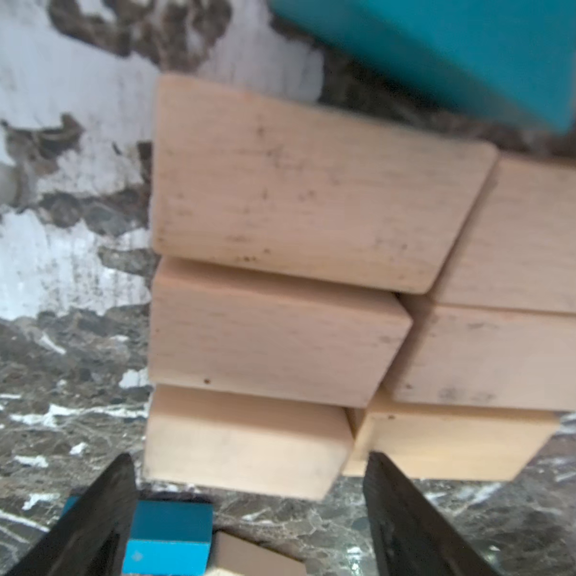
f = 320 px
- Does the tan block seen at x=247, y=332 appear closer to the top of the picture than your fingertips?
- yes
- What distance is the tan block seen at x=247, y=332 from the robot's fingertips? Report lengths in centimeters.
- 4.6 cm
